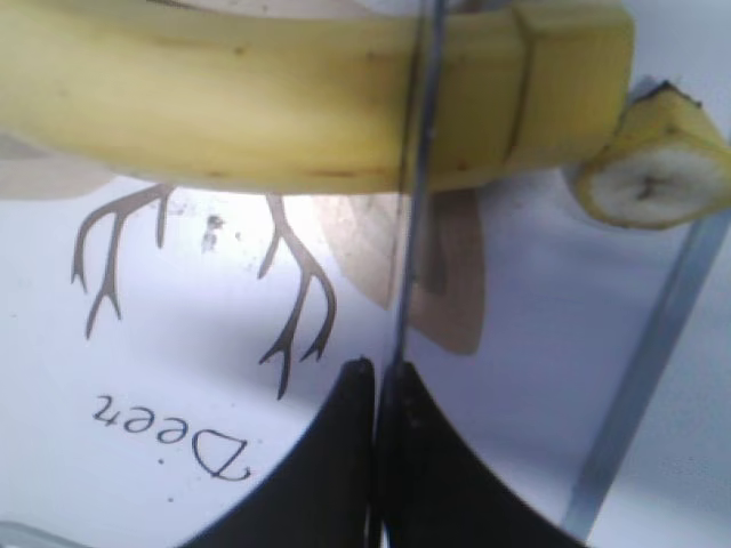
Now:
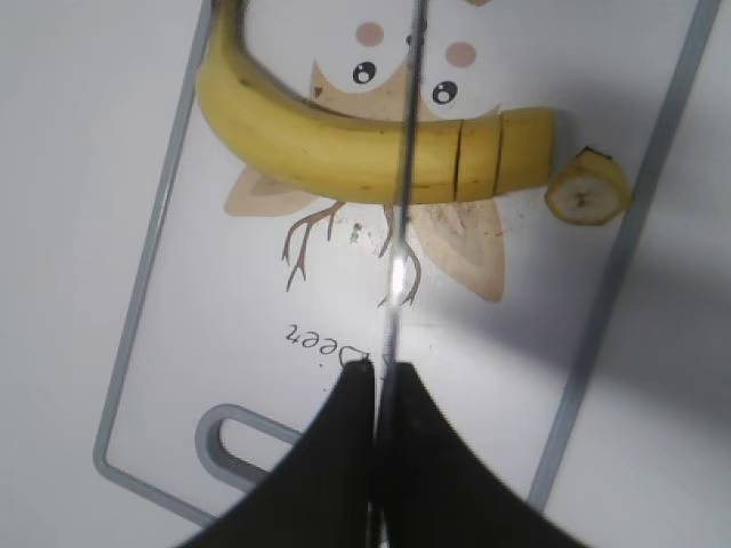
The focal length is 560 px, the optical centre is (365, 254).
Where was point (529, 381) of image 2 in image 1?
[518, 479]
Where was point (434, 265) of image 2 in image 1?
[359, 292]
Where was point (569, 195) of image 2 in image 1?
[628, 180]
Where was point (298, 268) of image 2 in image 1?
[105, 297]
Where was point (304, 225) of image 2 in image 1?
[110, 217]
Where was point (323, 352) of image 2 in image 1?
[164, 440]
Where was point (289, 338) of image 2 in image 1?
[99, 418]
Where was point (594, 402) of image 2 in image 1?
[614, 499]
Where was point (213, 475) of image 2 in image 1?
out of view
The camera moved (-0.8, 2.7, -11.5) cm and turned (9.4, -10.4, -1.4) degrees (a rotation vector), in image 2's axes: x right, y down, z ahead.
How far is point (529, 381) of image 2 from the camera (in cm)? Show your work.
Match in image 1: (518, 479)
Lens distortion: small
Corrected for the turn = (518, 479) rotated by (-9.4, 10.4, 1.4) degrees = (647, 623)
Shift in y = 623 - 381 = 242 px
Pixels from centre = 623 - 254 = 369 px
Depth = (focal length × move down - pixels from centre × move ahead) / shift = (560 × 2.7 - 369 × (-11.5)) / 242 = (1512 - (-4243.5)) / 242 = 5755.5 / 242 = 23.8 cm
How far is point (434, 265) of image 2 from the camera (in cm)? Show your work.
Match in image 1: (359, 292)
Lens distortion: small
Corrected for the turn = (359, 292) rotated by (-9.4, 10.4, 1.4) degrees = (461, 389)
Shift in y = 389 - 265 = 124 px
Pixels from centre = 389 - 254 = 135 px
Depth = (focal length × move down - pixels from centre × move ahead) / shift = (560 × 2.7 - 135 × (-11.5)) / 124 = (1512 - (-1552.5)) / 124 = 3064.5 / 124 = 24.7 cm
